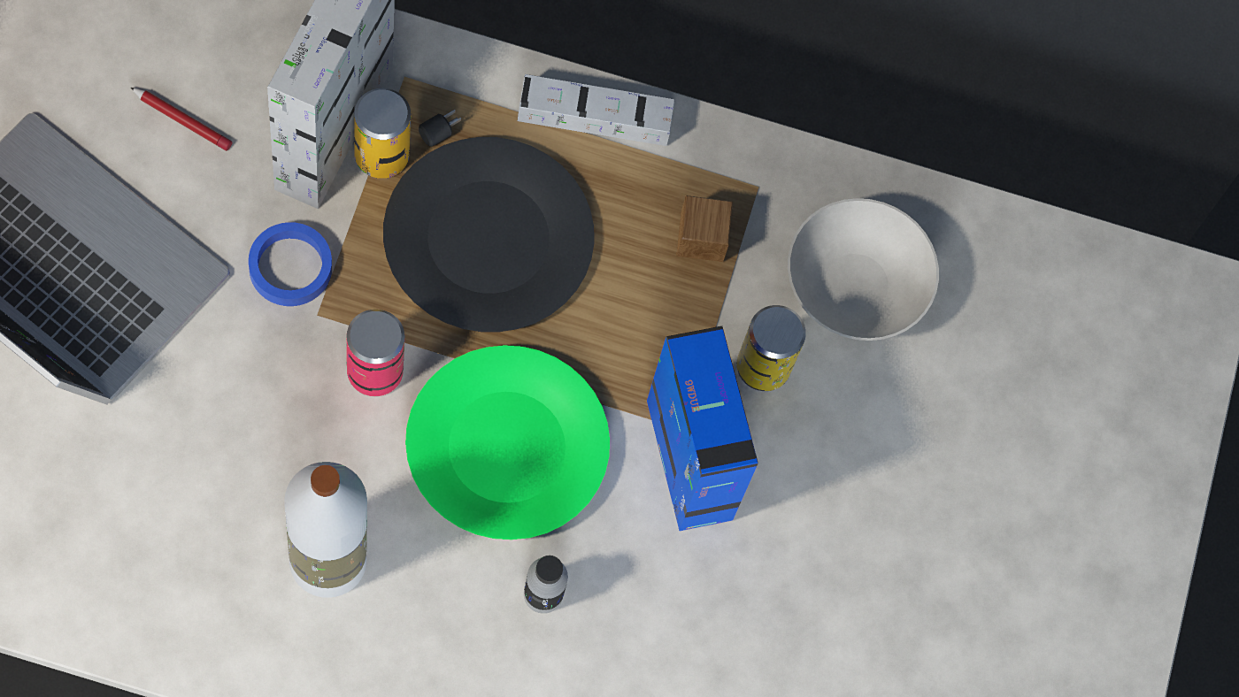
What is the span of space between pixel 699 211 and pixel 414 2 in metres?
0.869

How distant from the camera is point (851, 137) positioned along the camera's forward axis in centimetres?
399.4

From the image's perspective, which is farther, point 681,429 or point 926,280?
point 926,280

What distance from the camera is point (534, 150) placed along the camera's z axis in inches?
131.70

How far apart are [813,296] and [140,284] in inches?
31.49

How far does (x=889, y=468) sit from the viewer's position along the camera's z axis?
128.46 inches

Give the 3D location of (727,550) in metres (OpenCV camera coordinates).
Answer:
(0.126, 0.235, 3.210)

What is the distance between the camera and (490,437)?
3.226 meters

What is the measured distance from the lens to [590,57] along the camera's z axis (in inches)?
157.18

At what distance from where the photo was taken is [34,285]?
3.234m

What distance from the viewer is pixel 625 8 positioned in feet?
12.560

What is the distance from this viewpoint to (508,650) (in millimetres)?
3146

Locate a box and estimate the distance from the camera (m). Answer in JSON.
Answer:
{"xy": [701, 428], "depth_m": 3.024}

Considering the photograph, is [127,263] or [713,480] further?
[127,263]

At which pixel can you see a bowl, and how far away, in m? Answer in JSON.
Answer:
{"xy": [863, 269], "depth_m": 3.344}

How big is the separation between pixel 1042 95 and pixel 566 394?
2.912ft

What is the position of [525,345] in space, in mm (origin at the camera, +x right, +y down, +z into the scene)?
(-112, -4, 3273)

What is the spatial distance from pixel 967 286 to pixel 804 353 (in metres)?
0.222
